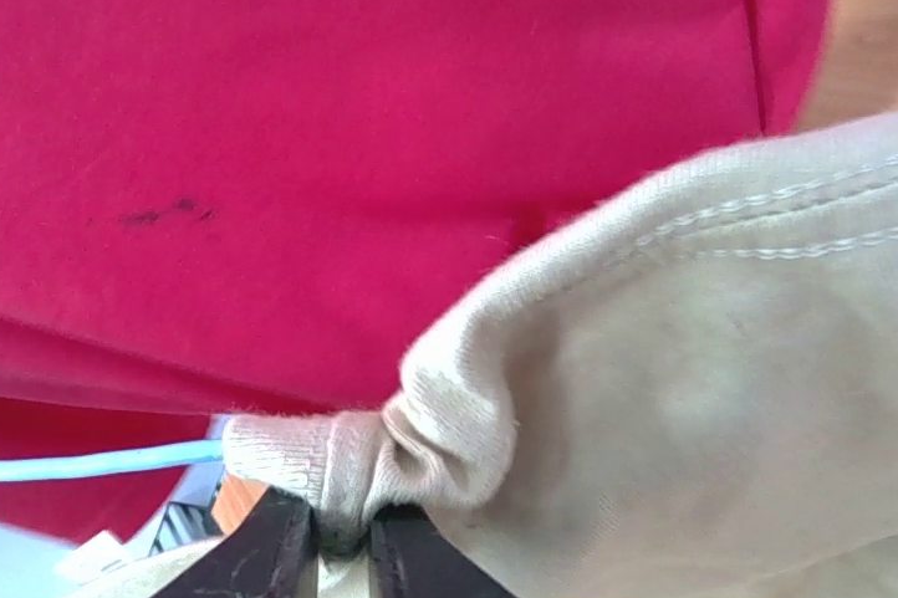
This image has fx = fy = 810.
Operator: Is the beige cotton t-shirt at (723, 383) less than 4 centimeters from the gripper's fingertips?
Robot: Nope.
